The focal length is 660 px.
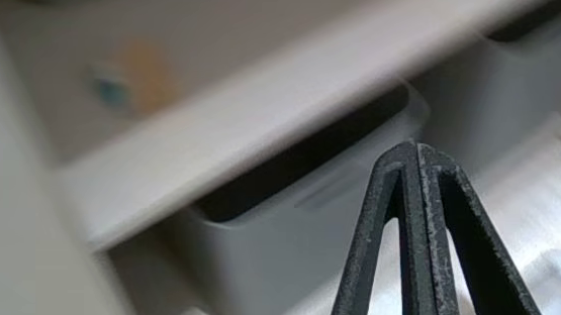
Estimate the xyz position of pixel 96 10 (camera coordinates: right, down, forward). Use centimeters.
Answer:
(-15.8, -12.8, 60.4)

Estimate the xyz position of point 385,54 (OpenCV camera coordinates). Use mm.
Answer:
(92, -90, 569)

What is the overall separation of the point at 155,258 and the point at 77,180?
1.362 feet

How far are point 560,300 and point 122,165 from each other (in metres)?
0.435

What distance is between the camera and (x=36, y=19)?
23.50 inches

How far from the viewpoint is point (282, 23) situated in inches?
23.35

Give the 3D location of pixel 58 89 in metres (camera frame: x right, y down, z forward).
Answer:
(-0.174, -0.053, 0.548)

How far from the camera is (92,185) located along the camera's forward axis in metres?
0.489

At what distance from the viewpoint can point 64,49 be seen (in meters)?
0.575

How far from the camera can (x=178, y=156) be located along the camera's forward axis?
1.649 feet

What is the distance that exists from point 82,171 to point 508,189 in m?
0.708

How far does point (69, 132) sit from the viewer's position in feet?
1.703

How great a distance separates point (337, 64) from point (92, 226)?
0.238 meters

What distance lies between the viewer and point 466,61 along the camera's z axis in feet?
2.451

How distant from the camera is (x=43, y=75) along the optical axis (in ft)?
1.829

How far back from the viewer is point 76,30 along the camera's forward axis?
58.8cm
